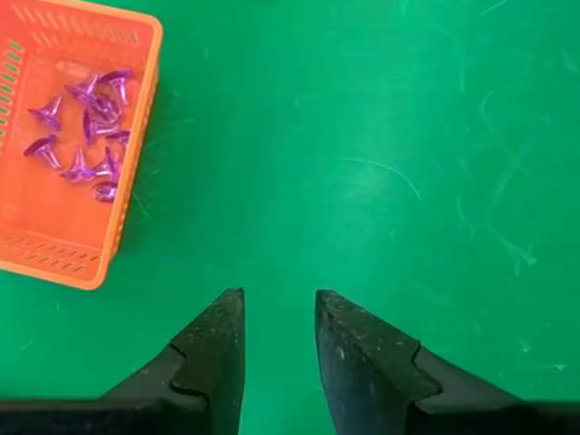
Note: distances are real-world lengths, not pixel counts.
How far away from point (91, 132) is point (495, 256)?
0.917ft

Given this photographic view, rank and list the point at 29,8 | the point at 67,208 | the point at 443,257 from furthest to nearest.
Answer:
the point at 443,257 → the point at 67,208 → the point at 29,8

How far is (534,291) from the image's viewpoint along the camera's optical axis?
30.9 centimetres

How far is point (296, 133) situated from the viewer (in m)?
0.297

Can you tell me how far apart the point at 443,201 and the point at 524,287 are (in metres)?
0.079

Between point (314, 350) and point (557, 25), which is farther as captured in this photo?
point (557, 25)

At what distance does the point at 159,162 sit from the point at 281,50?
0.111 m

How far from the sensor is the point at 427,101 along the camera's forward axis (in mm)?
306

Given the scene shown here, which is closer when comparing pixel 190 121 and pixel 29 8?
pixel 29 8

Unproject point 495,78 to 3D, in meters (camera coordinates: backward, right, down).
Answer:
(-0.311, 0.135, -0.092)

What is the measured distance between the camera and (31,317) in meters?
0.277

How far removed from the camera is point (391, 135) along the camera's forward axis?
303mm

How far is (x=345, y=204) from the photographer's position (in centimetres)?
29.9

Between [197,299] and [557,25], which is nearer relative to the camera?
[197,299]

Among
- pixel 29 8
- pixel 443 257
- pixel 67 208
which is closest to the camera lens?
pixel 29 8

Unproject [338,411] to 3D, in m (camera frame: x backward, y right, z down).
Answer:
(-0.088, 0.010, 0.039)

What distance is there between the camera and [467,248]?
305 mm

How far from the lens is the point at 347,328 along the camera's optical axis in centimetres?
8.4

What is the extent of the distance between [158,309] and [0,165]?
0.460ft

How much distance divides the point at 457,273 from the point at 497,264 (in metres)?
0.028

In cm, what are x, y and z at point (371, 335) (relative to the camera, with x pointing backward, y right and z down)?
(-8.0, 1.4, 2.1)

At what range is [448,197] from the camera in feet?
1.001

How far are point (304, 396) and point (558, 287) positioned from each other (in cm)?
18.4
